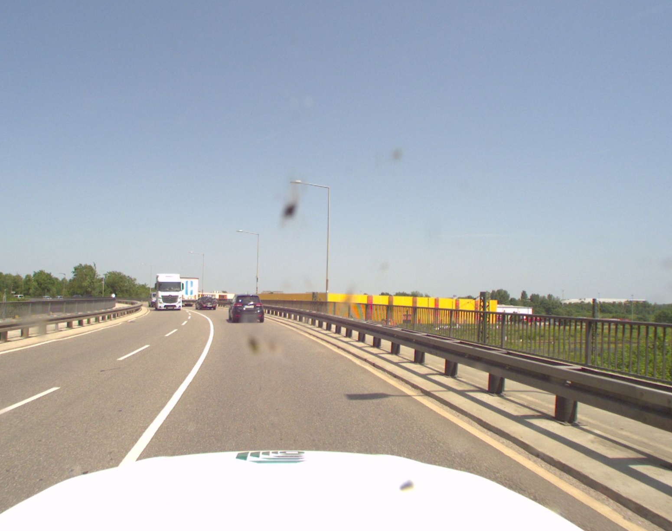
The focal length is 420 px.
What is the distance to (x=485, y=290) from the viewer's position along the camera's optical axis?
2590 centimetres

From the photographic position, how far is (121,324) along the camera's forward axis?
2012cm

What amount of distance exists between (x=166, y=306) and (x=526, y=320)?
3776 centimetres

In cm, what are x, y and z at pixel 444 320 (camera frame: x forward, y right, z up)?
(1385, 325, -171)

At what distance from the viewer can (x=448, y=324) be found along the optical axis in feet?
44.4

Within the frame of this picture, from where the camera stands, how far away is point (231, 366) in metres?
8.49

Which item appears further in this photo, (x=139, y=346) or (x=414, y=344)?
(x=139, y=346)

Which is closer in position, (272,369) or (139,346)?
(272,369)

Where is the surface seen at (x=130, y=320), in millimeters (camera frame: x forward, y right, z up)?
(23771, -12560, -3231)

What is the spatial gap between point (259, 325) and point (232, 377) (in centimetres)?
1261

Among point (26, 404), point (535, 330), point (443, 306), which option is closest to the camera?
point (26, 404)

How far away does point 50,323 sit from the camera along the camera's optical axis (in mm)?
14039

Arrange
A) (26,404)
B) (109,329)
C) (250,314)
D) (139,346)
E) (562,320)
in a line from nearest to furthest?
(26,404)
(562,320)
(139,346)
(109,329)
(250,314)

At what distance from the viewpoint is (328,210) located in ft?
92.8

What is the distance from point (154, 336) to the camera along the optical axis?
14570 millimetres

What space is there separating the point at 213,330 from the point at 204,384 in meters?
10.7

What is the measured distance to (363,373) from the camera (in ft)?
26.6

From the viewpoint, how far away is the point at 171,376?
732 cm

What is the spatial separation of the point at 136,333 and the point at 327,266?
14682 millimetres

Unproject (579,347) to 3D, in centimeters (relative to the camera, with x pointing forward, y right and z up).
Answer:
(861, 439, -152)

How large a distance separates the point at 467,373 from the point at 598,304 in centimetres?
7178

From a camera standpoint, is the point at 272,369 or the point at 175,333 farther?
the point at 175,333

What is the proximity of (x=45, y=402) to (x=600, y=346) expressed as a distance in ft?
29.7
